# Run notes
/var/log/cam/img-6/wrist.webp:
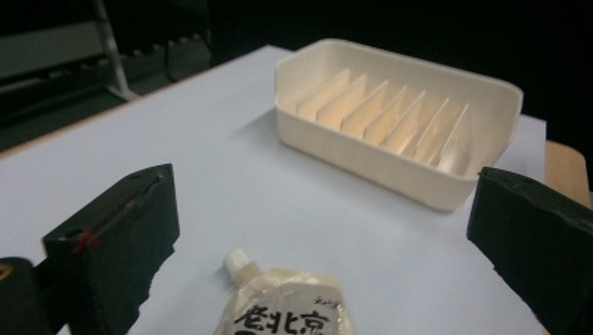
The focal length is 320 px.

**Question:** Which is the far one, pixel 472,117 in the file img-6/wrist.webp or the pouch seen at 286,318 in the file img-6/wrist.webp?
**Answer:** Looks like pixel 472,117 in the file img-6/wrist.webp.

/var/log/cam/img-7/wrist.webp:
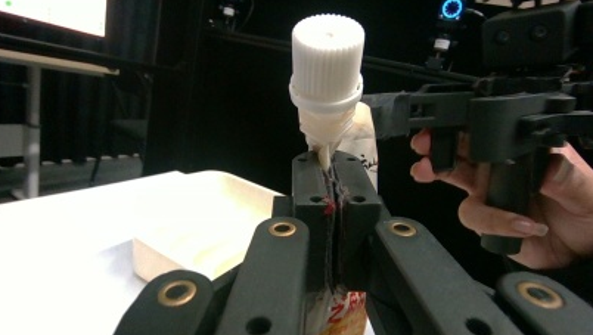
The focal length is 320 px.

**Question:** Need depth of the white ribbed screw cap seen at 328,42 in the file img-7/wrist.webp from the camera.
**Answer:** It's about 2.4 inches away.

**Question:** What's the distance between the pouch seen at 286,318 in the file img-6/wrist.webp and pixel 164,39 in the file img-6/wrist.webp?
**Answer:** They're about 99.0 inches apart.

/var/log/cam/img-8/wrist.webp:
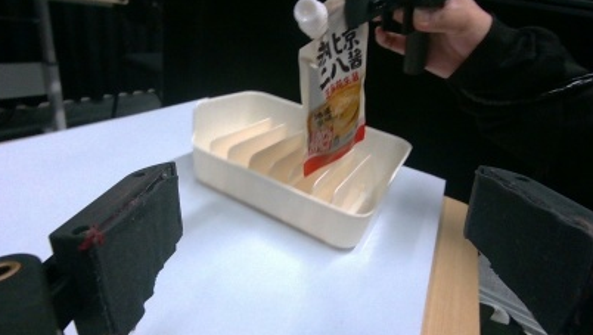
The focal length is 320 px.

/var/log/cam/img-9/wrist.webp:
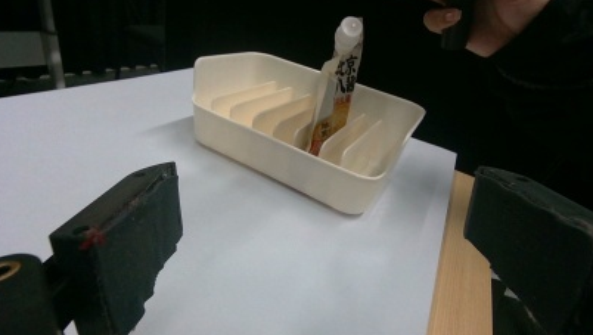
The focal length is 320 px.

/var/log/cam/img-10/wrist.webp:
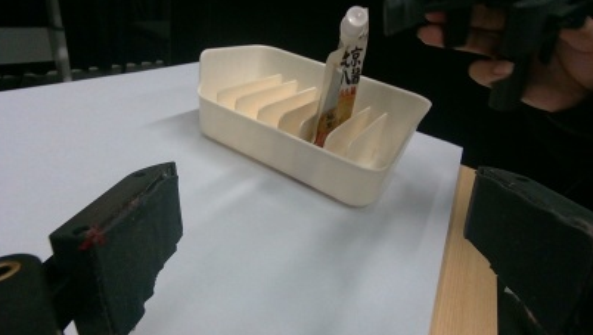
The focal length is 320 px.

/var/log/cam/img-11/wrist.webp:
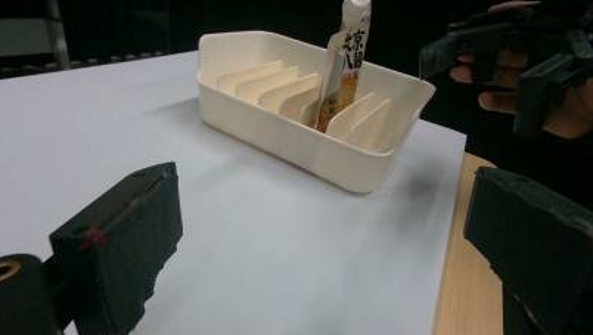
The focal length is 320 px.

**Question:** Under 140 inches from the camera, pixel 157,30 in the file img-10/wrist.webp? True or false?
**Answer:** true

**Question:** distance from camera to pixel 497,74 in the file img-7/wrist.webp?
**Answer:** About 8.4 inches from the camera.

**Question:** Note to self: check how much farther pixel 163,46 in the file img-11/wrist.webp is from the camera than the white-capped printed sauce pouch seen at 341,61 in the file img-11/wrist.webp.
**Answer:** Estimated 84.2 inches.

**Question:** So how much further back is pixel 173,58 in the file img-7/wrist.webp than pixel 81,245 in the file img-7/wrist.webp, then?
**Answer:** Roughly 37.9 inches.

